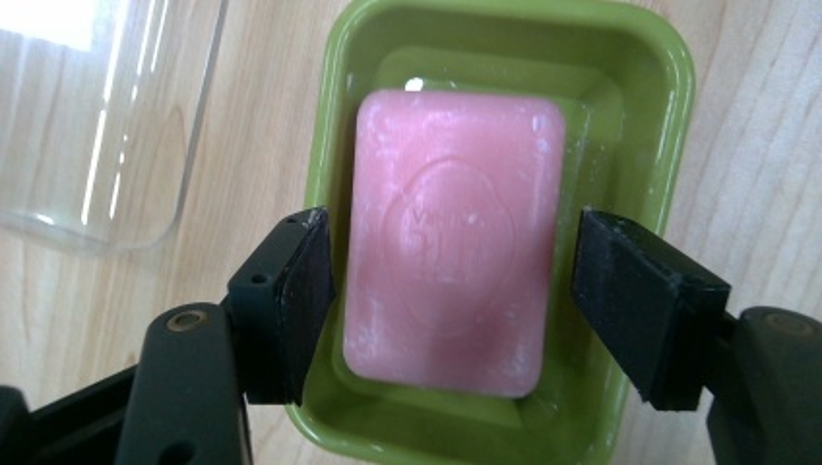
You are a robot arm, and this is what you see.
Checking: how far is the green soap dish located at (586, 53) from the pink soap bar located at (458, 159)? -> 5.5 centimeters.
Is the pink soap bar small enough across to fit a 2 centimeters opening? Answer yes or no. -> No.
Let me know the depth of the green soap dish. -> 11.0 centimeters.
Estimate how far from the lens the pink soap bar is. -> 8.6 centimeters.
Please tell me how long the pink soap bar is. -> 6.3 centimeters.
